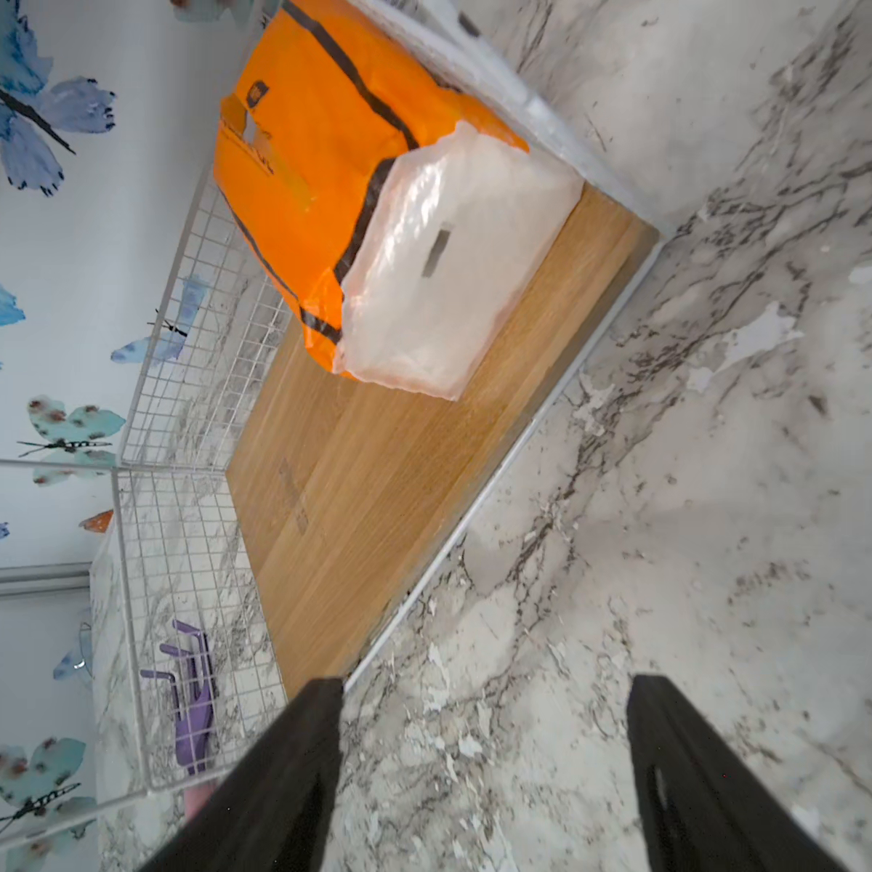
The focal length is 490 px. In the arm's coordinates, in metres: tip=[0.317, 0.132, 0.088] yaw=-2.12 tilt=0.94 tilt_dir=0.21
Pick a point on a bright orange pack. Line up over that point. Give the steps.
Bright orange pack: at (336, 101)
Spot straight below the gripper: (653, 639)
Offset right in the image ≈ -0.052 m
Offset up in the image ≈ 0.151 m
Image right, in the arm's axes = (cos(yaw), sin(yaw)) = (cos(-2.12), sin(-2.12)) = (-0.522, -0.853)
Image up, in the arm's axes = (-sin(yaw), cos(yaw)) = (0.853, -0.522)
Move = offset right × image right + offset up × image up = -0.052 × (-0.522, -0.853) + 0.151 × (0.853, -0.522) = (0.156, -0.034) m
New position = tip + move = (0.317, 0.132) + (0.156, -0.034) = (0.473, 0.098) m
Distance to move = √(0.156² + (-0.034)²) = 0.160 m
Already lined up (within 0.02 m)? 0.160 ≥ 0.02, so no
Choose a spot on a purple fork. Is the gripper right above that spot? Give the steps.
Purple fork: at (200, 688)
Spot straight below the gripper: (653, 639)
Offset right in the image ≈ -0.373 m
Offset up in the image ≈ -0.092 m
Image right, in the arm's axes = (cos(yaw), sin(yaw)) = (cos(-2.12), sin(-2.12)) = (-0.522, -0.853)
Image up, in the arm's axes = (-sin(yaw), cos(yaw)) = (0.853, -0.522)
Move = offset right × image right + offset up × image up = -0.373 × (-0.522, -0.853) + (-0.092) × (0.853, -0.522) = (0.116, 0.366) m
New position = tip + move = (0.317, 0.132) + (0.116, 0.366) = (0.433, 0.498) m
Distance to move = √(0.116² + 0.366²) = 0.384 m
Lined up (within 0.02 m)? 0.384 ≥ 0.02, so no
